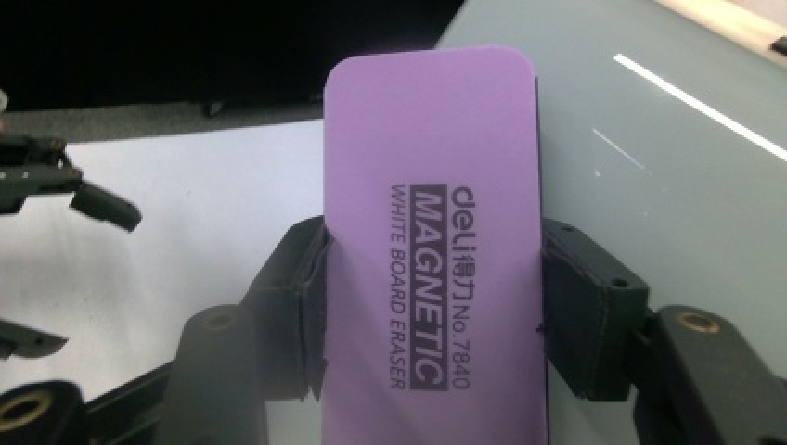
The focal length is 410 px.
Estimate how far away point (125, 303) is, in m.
0.294
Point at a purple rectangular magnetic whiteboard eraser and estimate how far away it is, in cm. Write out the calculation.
Position in the image: (435, 377)
Endpoints: (333, 245), (539, 245)
Span in pixels = 539 − 333 = 206 px
Physical span ≈ 4.1 cm
Distance from the camera = focal length × physical span / span in pixels = 410 × 4.1 / 206 = 8.2 cm
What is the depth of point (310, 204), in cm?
40.3
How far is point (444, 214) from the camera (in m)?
0.080
